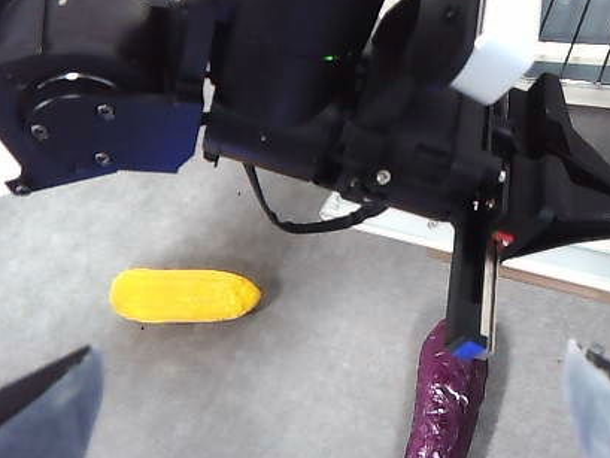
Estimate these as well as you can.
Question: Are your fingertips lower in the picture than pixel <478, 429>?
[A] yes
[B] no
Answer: B

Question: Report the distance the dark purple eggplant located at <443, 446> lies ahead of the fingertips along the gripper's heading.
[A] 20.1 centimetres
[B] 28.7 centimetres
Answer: A

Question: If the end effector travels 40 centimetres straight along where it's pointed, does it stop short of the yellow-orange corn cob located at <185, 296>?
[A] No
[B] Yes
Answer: A

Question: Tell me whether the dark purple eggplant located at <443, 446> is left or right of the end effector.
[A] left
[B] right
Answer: B

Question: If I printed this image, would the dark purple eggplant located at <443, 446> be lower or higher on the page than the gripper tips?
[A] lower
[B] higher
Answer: A

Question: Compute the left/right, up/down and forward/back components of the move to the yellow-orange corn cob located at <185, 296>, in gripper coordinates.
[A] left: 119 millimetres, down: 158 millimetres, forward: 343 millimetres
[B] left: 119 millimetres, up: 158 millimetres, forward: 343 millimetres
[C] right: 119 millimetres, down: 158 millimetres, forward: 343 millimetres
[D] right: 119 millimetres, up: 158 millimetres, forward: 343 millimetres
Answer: A

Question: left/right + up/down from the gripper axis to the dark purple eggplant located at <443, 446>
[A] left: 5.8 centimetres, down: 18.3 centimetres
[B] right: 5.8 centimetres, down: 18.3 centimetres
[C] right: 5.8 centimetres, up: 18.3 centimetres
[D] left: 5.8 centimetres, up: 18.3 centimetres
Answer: B

